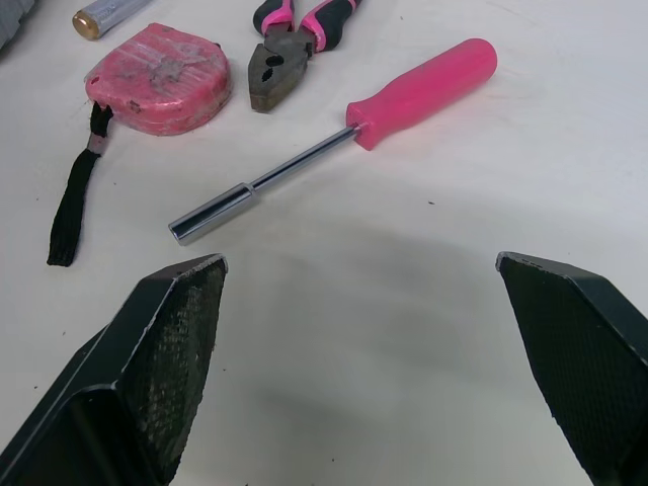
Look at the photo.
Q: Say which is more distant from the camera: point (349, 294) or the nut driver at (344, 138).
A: the nut driver at (344, 138)
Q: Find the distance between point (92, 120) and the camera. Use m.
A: roughly 0.183 m
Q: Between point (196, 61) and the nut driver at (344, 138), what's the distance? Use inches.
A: roughly 3.2 in
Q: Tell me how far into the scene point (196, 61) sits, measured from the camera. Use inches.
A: roughly 7.5 in
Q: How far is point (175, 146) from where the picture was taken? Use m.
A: roughly 0.186 m
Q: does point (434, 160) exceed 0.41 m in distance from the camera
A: no
